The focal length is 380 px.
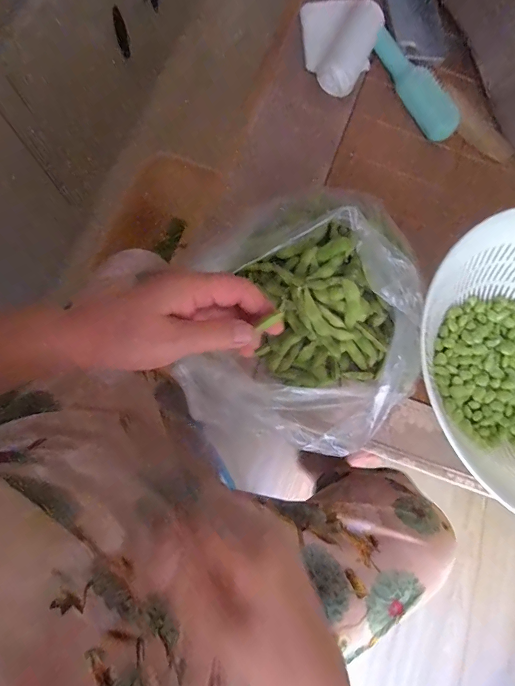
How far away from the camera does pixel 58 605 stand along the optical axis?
228mm

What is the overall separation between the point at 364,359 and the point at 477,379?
0.386 ft

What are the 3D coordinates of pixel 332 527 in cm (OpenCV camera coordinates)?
(8.2, 20.2, 41.5)

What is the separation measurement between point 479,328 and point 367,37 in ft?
1.247

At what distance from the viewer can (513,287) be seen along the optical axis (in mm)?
417

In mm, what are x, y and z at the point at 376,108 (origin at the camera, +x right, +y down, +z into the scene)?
(157, -307, 492)

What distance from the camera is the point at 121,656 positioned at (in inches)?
9.19

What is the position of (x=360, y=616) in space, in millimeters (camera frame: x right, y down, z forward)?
(102, 269, 373)

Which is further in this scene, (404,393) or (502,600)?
(502,600)

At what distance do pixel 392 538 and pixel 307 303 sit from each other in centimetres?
26.4

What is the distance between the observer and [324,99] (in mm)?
478

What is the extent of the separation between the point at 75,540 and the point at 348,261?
326 mm

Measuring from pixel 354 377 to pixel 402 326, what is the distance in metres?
0.077

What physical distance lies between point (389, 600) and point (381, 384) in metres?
0.222

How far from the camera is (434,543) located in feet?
1.293

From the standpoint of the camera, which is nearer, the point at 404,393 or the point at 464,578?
the point at 404,393

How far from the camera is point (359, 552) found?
396 mm

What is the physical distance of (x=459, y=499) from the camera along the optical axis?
88.2 centimetres

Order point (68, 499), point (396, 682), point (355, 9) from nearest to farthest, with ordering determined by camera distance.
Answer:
point (68, 499) → point (355, 9) → point (396, 682)

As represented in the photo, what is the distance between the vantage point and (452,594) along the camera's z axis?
803 millimetres

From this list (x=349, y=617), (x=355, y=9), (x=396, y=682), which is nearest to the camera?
(x=349, y=617)

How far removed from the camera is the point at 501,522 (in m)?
0.875

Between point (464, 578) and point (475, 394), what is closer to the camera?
point (475, 394)
